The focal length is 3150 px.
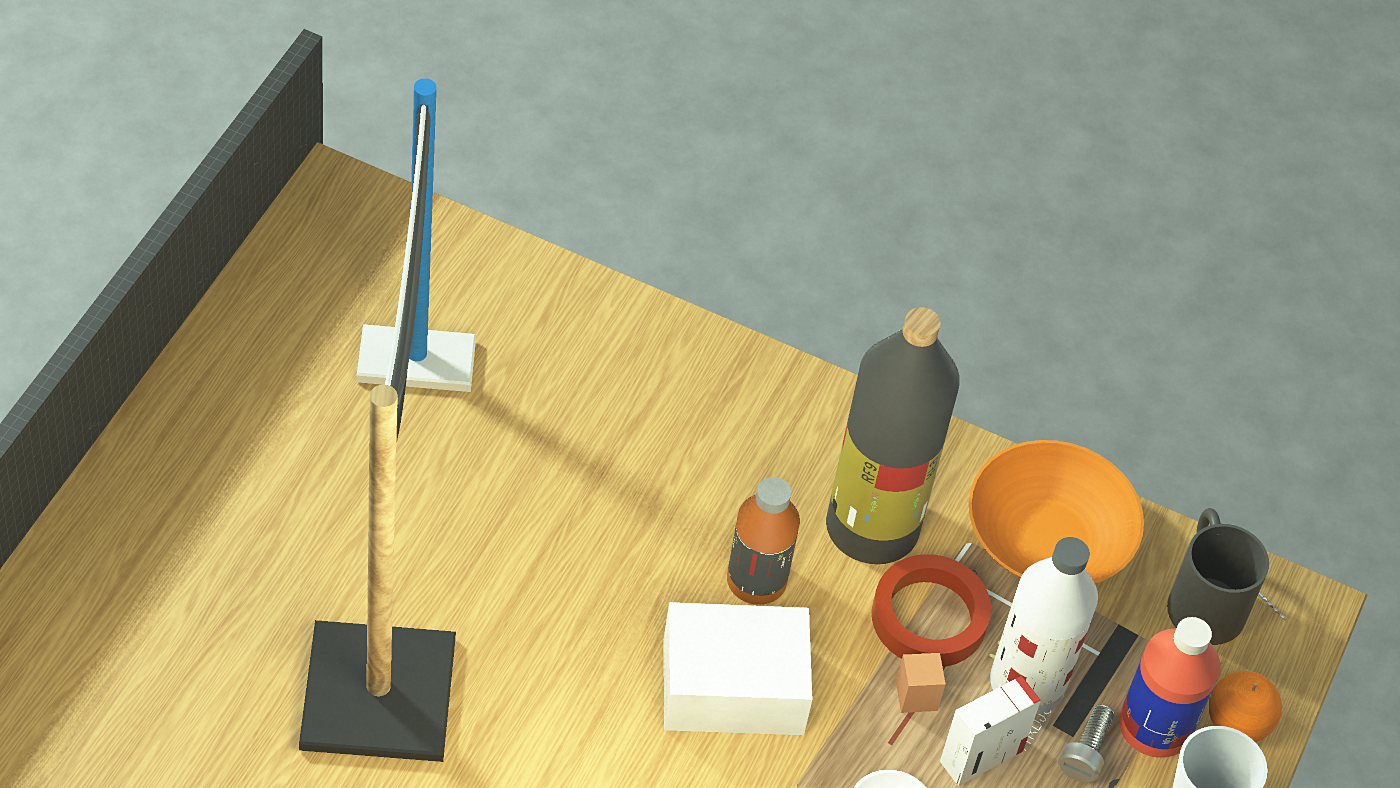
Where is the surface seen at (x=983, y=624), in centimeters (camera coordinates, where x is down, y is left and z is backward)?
(20.7, -25.5, -283.4)

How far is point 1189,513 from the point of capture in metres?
3.944

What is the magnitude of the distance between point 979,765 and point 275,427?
72.2cm

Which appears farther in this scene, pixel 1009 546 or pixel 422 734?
pixel 1009 546

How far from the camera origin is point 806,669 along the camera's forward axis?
9.005ft

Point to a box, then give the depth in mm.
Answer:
[990, 730], 2701 mm

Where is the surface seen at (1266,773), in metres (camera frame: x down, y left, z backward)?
(0.322, -0.481, -2.676)

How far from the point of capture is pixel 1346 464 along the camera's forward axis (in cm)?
401.1

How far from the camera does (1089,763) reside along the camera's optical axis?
9.009ft

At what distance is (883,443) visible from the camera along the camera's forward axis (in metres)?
2.743

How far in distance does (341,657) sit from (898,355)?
557 mm

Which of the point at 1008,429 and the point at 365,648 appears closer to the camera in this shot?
the point at 365,648

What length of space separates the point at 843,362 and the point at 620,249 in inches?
13.06

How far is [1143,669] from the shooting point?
2.729 m

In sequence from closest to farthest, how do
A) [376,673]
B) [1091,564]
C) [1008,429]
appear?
[376,673] < [1091,564] < [1008,429]

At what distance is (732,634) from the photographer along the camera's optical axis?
2759 millimetres

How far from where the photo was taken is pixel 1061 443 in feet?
9.638

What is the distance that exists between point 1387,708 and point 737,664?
133.4 centimetres
